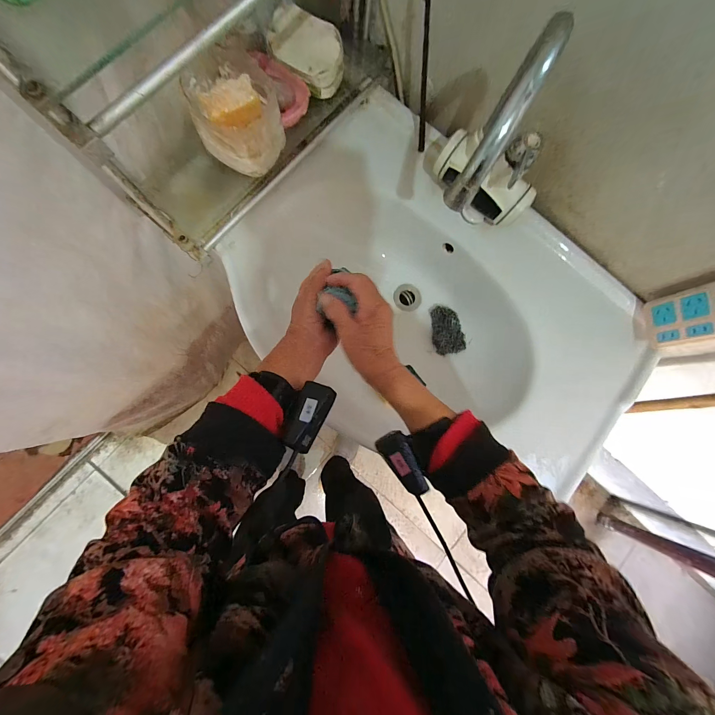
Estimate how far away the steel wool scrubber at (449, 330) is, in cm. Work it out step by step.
Endpoints: (443, 305), (450, 354)
True span ≈ 10.5 cm
Span in pixels = √((450 − 443)² + (354 − 305)²) = 49 px
Focal length ≈ 300 px
Distance from the camera = focal length × true span ÷ span in pixels = 300 × 10.5 ÷ 49 = 64.3 cm
